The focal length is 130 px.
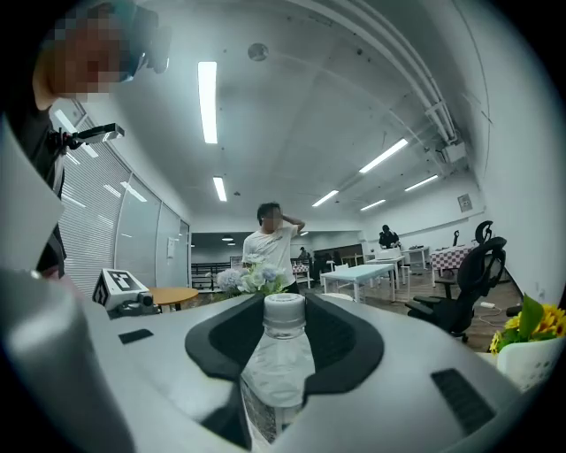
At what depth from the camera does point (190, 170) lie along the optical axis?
3369mm

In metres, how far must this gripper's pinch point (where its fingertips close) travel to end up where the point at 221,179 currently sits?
3.188

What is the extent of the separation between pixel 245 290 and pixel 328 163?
14.136ft

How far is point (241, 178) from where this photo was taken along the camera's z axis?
4.226 m

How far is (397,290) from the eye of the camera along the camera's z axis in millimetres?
2459

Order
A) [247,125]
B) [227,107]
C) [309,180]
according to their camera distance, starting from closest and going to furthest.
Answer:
[227,107]
[247,125]
[309,180]

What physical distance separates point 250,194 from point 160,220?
3.485m

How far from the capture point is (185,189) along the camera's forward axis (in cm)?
408.9

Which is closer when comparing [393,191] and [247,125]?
[247,125]

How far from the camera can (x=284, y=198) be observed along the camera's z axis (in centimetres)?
562.4

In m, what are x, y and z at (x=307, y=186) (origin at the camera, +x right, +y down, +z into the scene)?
(0.906, -1.626, 5.055)

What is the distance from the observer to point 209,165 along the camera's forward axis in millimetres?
3349

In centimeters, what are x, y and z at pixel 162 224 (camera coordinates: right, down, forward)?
(-265.4, -7.9, 232.7)

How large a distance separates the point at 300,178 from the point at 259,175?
1.411 metres

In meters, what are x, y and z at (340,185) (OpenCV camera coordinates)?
(2.284, -1.712, 5.018)

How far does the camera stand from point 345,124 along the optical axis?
2.378m

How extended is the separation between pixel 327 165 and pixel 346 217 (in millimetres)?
3425

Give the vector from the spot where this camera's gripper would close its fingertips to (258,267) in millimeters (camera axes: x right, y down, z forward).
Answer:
(-60, 53, 238)

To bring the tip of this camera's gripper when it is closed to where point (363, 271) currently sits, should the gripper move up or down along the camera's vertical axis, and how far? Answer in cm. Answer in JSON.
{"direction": "down", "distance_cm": 68.1}

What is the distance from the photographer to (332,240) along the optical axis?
20.059 feet

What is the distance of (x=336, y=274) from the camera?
86.10 inches

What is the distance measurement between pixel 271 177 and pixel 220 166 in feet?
5.497

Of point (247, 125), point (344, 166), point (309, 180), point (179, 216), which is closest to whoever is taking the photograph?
point (247, 125)

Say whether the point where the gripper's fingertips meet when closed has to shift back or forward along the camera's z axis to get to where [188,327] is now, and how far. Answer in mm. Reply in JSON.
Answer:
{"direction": "back", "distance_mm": 65}

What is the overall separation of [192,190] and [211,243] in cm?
238.8

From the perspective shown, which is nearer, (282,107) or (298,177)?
(282,107)

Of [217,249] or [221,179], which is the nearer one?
[221,179]
